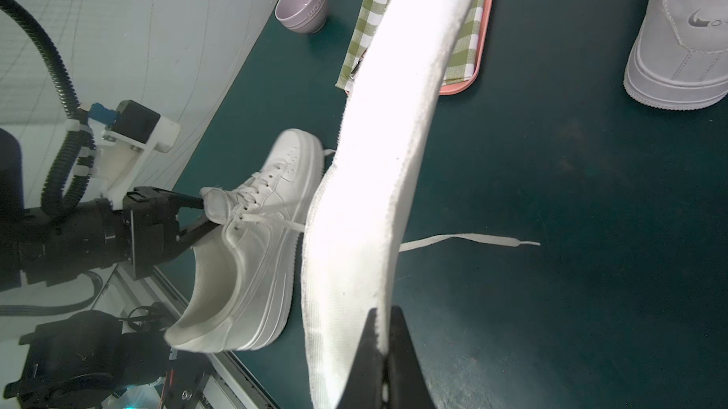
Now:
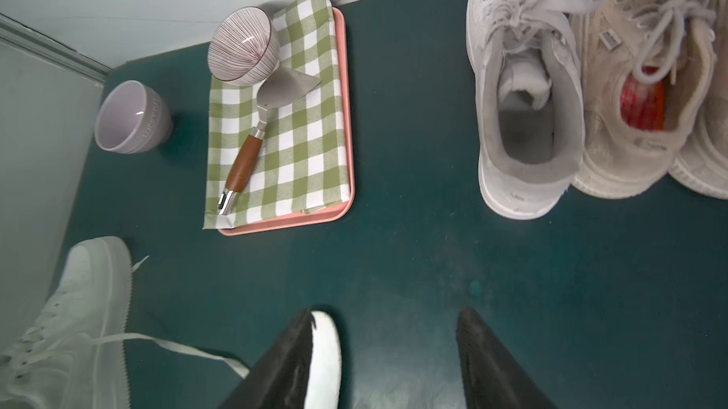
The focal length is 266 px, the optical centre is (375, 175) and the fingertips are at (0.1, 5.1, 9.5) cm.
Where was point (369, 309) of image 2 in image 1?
[466, 172]
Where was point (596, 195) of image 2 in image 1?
out of view
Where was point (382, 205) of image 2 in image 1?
[503, 89]
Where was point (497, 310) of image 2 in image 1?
[613, 193]
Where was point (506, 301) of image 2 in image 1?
[629, 188]
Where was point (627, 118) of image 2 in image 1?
out of view
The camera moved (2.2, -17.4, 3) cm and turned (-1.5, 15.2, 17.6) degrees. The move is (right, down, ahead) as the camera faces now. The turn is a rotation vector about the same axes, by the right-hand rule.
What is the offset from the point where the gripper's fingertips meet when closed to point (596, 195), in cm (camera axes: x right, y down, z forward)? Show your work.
Same point in image 1: out of view, so can't triangulate
Depth by eye ≈ 25.1 cm
Right of the camera = (x - centre x) · depth / focal length = (596 - 375) · 25.1 / 266 = 20.9 cm
Down from the camera = (y - centre y) · depth / focal length = (195 - 175) · 25.1 / 266 = 1.9 cm
From the fingertips = (right, down, depth) - fingertips = (20.9, 1.9, 25.1) - (0.1, 5.1, 9.5) = (20.8, -3.2, 15.6) cm
Would the fingertips close on that exact spot? no
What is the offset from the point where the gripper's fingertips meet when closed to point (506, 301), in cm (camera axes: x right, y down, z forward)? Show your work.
Same point in image 1: (629, 188)
Lens distortion: small
Without the rotation = (629, 188) rotated by (1.5, -15.2, -17.6) degrees = (513, 125)
Shift in y = 125 - 301 = -176 px
Pixels from centre = 125 - 175 = -50 px
Depth = (focal length · move down - pixels from centre · move ahead) / shift = (266 · (-17.4) - (-50) · 3) / (-176) = (-4628.4 - (-150)) / (-176) = -4478.4 / (-176) = 25.4 cm
Right of the camera ≈ 12.6 cm
Down from the camera ≈ 11.3 cm
From the fingertips = (right, down, depth) - fingertips = (12.6, 11.3, 25.4) - (0.1, 5.1, 9.5) = (12.5, 6.2, 15.9) cm
Would the fingertips close on that exact spot? no
